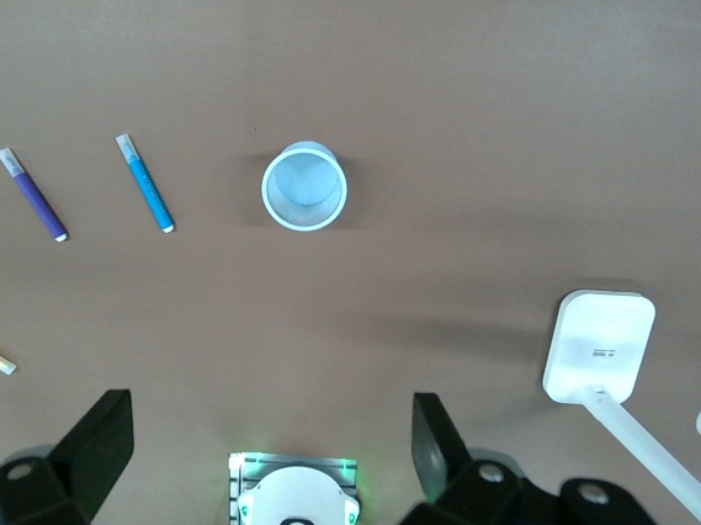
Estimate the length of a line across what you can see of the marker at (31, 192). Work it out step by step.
Real size ≈ 13.3 cm
Edges: (2, 149), (63, 239)
Size in the image = √((63 - 2)² + (239 - 149)²) = 109 px
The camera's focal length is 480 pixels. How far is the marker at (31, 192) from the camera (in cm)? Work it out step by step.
Distance from the camera = focal length · real size / size in the image = 480 · 13.3 / 109 = 58.6 cm
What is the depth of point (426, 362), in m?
0.67
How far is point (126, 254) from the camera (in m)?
0.64
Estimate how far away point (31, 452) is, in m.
0.74
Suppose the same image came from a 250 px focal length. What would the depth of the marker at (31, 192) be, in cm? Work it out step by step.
Distance from the camera = focal length · real size / size in the image = 250 · 13.3 / 109 = 30.5 cm
